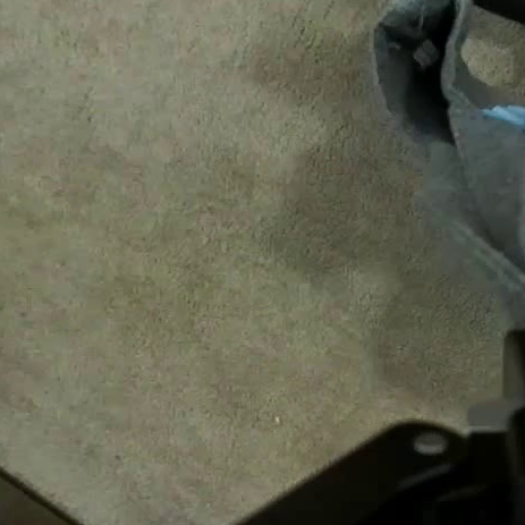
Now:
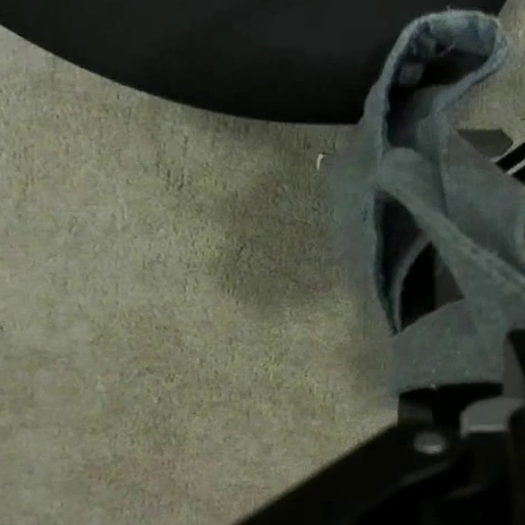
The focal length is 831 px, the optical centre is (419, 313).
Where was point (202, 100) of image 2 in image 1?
out of view
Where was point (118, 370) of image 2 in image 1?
[182, 199]
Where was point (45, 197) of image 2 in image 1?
[178, 11]
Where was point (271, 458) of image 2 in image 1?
[291, 335]
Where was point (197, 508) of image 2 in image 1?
[205, 355]
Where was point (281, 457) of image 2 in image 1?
[301, 337]
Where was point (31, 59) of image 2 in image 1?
out of view
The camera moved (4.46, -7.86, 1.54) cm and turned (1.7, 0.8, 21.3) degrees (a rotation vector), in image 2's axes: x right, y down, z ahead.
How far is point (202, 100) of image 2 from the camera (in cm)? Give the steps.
Same point in image 1: out of view, so can't triangulate
Depth ≈ 66.8 cm
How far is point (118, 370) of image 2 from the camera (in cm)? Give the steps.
Same point in image 1: (182, 199)
Lens distortion: small
With the camera's turn undone = (182, 199) rotated by (-1.7, -0.8, -21.3) degrees = (149, 319)
Parallax in y = 319 − 370 = -51 px
Pixels from centre = 319 − 313 = 6 px
Depth = (focal length × move down − pixels from centre × move ahead) ÷ parallax = (831 × (-7.86) − 6 × 1.54) ÷ (-51) = (-6531.66 − 9.24) ÷ (-51) = -6540.9 ÷ (-51) = 128.3 cm
